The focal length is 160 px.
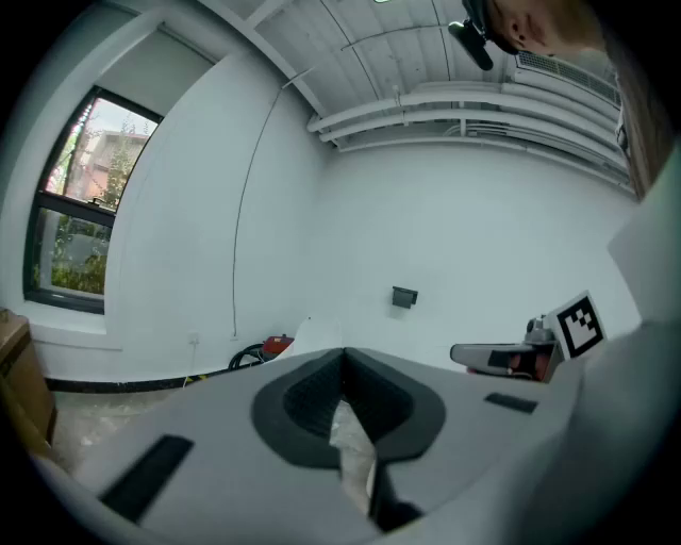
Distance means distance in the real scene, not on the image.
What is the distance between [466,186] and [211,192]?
1.870 meters

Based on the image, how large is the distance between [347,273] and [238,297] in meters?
0.923

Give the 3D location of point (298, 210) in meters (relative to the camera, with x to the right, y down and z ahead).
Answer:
(-0.427, -0.609, 1.541)

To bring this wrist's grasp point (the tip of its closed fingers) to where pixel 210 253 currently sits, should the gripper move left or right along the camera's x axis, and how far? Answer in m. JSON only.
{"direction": "left", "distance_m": 0.895}

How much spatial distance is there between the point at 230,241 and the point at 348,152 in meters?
1.595

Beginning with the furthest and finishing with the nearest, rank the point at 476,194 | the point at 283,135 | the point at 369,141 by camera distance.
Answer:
the point at 369,141 > the point at 283,135 > the point at 476,194

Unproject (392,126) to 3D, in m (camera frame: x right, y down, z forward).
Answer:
(0.584, -1.642, 1.415)

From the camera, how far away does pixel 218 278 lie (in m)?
0.988

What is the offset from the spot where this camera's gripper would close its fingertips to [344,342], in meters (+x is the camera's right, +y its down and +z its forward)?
(0.022, 0.558, 1.184)

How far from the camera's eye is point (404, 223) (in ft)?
3.978

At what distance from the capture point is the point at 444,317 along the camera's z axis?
96.8 centimetres

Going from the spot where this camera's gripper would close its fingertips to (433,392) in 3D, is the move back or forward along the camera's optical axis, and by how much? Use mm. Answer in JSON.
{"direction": "back", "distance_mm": 58}

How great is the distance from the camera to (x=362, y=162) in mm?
1520

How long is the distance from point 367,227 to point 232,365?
1630 mm

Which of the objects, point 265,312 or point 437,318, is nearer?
point 437,318

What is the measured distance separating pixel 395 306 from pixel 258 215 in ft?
4.233

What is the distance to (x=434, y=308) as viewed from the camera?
1011mm

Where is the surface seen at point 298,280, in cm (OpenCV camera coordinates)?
(-44.5, 10.8, 165.8)

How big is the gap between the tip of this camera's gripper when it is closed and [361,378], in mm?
27

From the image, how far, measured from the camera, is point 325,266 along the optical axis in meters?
1.516

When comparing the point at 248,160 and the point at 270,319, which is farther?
the point at 270,319

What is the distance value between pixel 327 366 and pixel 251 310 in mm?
1428

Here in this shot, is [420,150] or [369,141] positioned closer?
[420,150]

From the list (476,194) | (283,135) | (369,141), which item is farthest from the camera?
(369,141)

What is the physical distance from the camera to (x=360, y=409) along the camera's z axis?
8.2cm

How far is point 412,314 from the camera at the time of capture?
1079 mm

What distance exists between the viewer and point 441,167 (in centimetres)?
111.4
